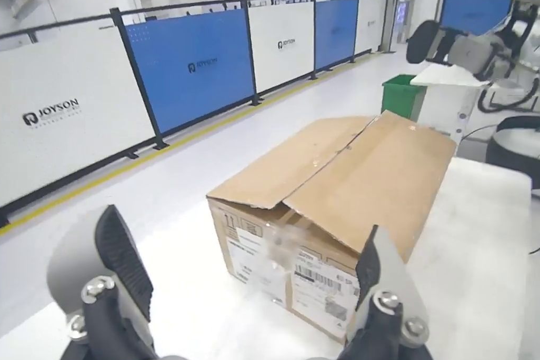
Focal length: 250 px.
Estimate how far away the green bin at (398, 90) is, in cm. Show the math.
Actual size: about 29.6 cm
Edges: (383, 89), (422, 101)
Size in pixels = sqrt((422 - 383)^2 + (101 - 89)^2) = 41 px
Depth = focal length * actual size / size in pixels = 250 * 29.6 / 41 = 180.5 cm
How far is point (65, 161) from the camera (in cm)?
198.3
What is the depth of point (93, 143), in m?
2.080
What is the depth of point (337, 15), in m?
3.326
